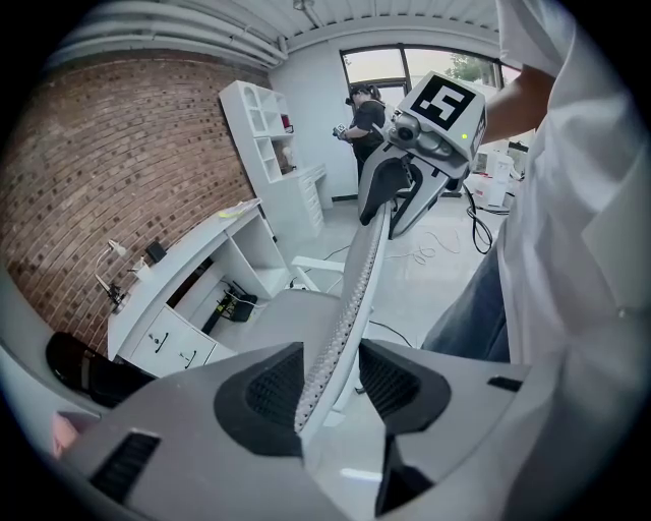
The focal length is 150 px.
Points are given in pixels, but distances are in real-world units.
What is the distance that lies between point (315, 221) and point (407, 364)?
6.061 feet

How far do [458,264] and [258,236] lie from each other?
1733 millimetres

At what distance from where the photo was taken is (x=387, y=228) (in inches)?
6.44

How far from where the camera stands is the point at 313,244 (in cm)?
176.5

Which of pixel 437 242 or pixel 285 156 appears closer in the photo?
pixel 437 242

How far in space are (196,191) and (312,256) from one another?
1267mm

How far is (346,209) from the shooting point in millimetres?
2323

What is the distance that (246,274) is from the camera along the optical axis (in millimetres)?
1080

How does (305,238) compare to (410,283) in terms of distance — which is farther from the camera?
(305,238)

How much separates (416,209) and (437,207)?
7.754 feet

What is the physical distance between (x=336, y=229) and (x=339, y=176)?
3.491 ft

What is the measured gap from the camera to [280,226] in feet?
6.088

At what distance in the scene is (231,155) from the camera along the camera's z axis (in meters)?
1.266

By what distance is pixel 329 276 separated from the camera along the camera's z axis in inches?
52.43

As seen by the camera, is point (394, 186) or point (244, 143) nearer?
point (394, 186)

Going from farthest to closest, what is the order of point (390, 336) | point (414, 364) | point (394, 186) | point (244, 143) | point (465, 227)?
point (465, 227), point (244, 143), point (390, 336), point (394, 186), point (414, 364)

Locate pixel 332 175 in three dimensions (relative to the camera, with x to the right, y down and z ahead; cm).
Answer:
(6.5, -141.3, 229.8)

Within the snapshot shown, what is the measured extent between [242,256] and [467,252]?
75.17 inches

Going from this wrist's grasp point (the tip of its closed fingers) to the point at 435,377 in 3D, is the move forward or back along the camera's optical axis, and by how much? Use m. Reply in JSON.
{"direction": "back", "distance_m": 0.057}

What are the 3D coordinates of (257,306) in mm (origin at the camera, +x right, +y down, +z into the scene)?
(-616, 395, 1242)

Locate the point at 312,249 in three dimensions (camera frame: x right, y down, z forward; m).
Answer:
(-0.171, -0.135, 1.693)

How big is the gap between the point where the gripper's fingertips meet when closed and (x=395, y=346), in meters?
0.042

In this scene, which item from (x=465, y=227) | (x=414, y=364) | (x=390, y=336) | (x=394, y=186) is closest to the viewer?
(x=414, y=364)

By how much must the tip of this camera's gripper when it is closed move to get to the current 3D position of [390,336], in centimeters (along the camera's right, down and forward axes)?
(37.5, 40.8, 74.2)

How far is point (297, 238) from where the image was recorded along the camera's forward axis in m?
1.920

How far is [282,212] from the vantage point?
5.582ft

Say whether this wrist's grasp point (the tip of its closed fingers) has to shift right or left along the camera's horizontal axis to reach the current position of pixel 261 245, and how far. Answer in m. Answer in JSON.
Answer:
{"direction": "left", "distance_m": 0.586}
